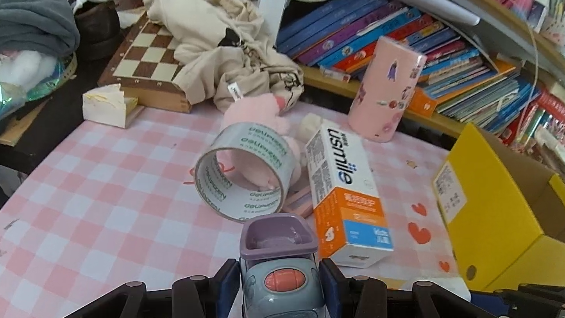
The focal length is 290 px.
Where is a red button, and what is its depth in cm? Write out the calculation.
Pixel: (283, 280)
Opposite edges: (264, 281), (305, 278)
Apparent span = √((305 − 264)² + (281 − 278)²) = 41 px
Actual span ≈ 1.7 cm
Distance = focal length × actual span / apparent span = 290 × 1.7 / 41 = 12.0 cm
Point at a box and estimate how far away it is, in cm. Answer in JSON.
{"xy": [515, 223], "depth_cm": 21.6}
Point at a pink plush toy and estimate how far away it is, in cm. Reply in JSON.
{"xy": [261, 108], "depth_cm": 29.5}
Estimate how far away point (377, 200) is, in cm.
27.0
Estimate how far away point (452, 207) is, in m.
0.343
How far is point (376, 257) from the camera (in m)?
0.247
